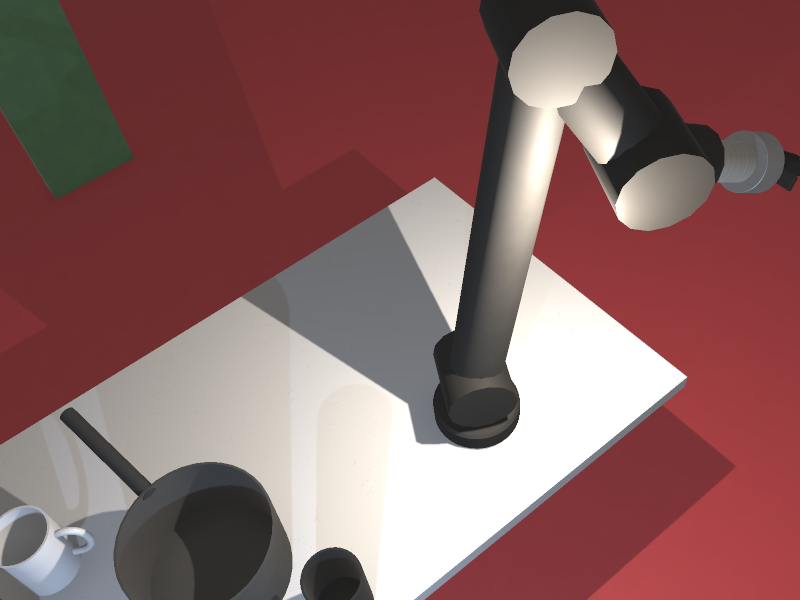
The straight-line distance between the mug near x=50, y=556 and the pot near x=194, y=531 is 182 millimeters.
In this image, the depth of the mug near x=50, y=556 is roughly 1047 millimeters.
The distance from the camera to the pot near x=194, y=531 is 1121 millimeters.
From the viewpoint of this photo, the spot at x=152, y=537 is 1088 millimeters away.
